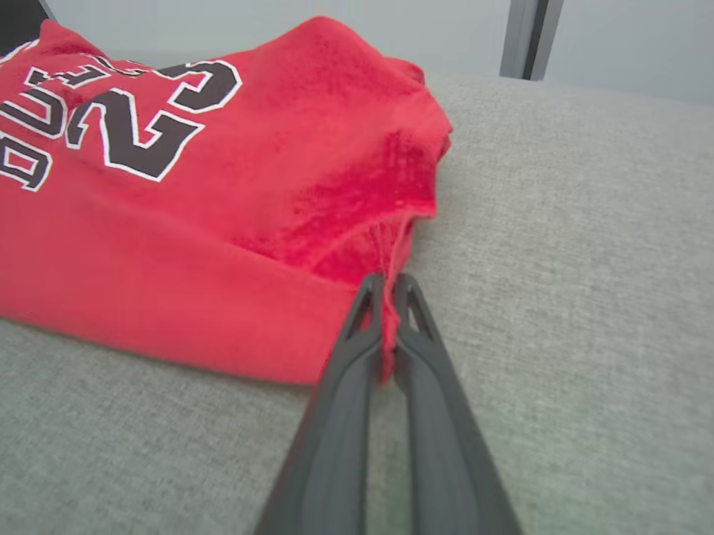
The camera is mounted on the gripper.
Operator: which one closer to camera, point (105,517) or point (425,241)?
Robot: Point (105,517).
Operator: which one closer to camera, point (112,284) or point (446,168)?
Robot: Point (112,284).
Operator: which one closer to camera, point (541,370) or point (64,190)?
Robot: Point (541,370).
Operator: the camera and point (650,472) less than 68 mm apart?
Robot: No.
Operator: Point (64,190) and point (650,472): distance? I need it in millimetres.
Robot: 251 mm.
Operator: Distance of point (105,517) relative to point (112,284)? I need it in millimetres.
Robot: 78 mm.
